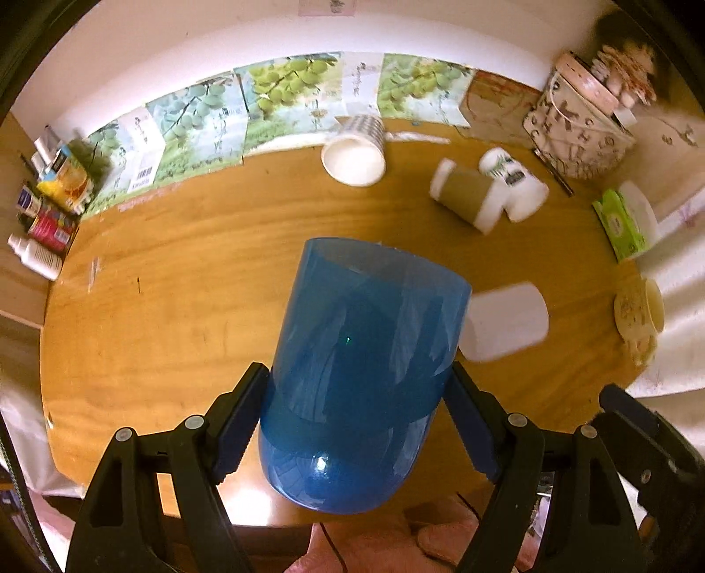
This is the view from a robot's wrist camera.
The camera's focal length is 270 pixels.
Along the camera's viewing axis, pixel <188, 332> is 0.247 m out.
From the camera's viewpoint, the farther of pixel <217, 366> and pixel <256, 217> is pixel <256, 217>.
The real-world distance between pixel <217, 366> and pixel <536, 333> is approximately 0.318 m.
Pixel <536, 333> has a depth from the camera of 0.221 m.
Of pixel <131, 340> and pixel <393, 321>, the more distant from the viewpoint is pixel <131, 340>.
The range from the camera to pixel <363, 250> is 0.081 m.
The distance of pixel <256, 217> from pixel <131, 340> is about 0.213 m.
